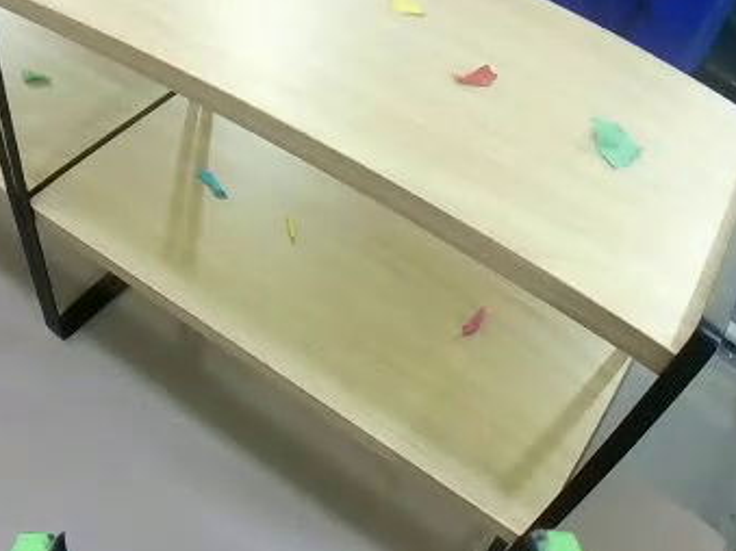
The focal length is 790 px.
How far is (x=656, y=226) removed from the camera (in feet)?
1.06

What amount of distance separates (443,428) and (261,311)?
13.3 cm

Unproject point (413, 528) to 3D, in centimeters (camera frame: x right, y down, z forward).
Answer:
(3.7, 19.0, 57.5)

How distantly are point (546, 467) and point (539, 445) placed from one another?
0.01 metres

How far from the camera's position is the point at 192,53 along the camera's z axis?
1.152ft

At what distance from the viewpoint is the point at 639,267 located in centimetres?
30.7

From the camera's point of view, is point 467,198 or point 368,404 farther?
point 368,404

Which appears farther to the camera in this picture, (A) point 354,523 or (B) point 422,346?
(A) point 354,523

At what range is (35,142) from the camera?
55.6cm

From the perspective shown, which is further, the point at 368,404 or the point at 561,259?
the point at 368,404

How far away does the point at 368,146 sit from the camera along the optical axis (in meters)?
0.33

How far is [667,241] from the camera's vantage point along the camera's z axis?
1.048 ft

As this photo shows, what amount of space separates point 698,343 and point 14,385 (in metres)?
0.53

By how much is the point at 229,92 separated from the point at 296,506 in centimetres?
34.7

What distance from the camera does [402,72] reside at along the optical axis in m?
0.36

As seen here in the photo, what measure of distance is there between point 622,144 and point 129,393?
17.03 inches

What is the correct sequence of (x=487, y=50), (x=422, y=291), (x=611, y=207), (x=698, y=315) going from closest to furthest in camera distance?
(x=698, y=315)
(x=611, y=207)
(x=487, y=50)
(x=422, y=291)

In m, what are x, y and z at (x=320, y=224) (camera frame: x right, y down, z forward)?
(-0.032, -0.035, 0.540)

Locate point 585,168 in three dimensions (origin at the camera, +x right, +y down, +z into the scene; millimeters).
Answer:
(96, -48, 339)

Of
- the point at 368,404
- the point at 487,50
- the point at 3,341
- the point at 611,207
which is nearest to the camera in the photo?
the point at 611,207

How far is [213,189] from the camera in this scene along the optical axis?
0.55 metres

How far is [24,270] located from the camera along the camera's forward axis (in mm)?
672

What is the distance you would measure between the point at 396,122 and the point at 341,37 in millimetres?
66
